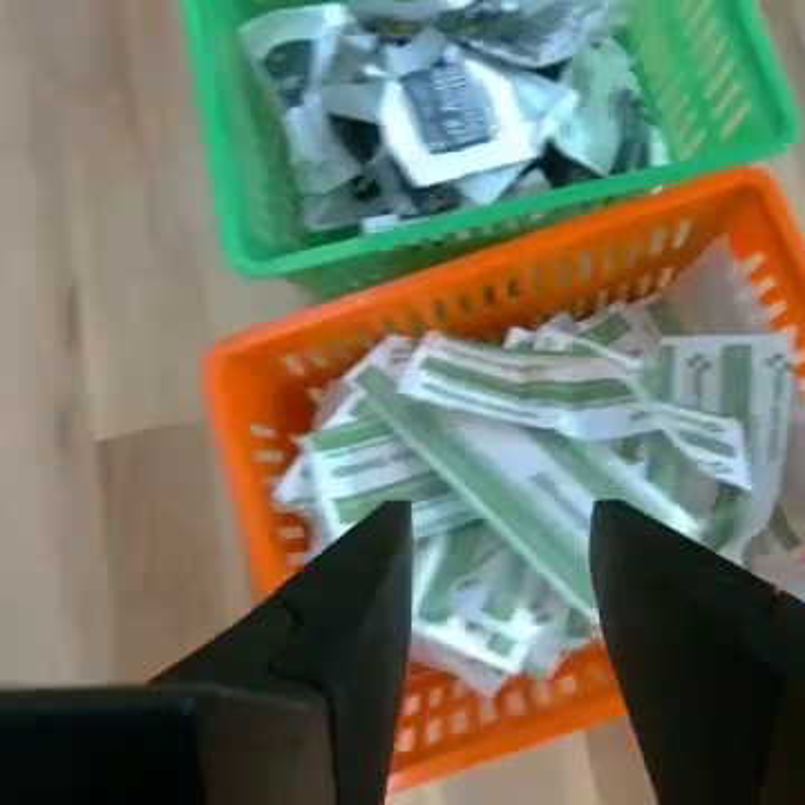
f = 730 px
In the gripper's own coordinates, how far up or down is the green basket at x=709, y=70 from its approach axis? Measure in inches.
Up: 2.9 in

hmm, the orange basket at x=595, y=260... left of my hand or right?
Right

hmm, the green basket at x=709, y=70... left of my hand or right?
Right

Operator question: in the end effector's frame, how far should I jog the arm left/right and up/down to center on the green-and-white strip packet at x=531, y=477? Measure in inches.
Right: 0.4 in and down: 0.8 in

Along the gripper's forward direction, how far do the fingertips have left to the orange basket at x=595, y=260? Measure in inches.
4.0 in

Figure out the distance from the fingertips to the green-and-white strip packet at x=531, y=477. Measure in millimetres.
61 mm

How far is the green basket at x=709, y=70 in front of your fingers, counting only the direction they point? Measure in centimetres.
13.9 cm

